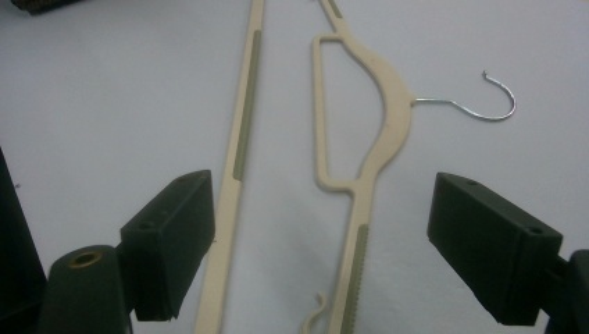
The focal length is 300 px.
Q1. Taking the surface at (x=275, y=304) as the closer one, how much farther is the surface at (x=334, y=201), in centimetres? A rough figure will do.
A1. Roughly 3 cm.

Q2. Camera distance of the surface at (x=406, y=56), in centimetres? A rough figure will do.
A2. Roughly 25 cm.

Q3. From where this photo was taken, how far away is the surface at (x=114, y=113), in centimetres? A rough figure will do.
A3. Roughly 22 cm.

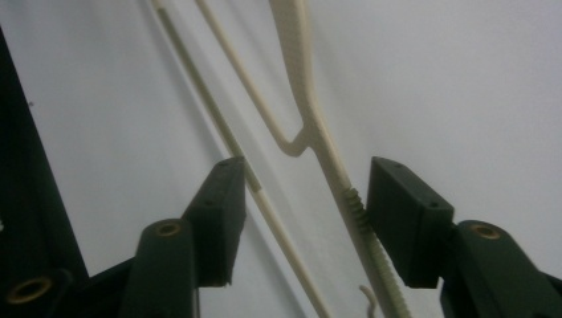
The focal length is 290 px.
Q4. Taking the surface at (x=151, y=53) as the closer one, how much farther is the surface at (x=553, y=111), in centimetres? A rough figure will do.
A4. Roughly 4 cm.

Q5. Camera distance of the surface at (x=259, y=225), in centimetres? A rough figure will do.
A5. Roughly 20 cm.

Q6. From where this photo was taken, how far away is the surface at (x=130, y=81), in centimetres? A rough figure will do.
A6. Roughly 21 cm.

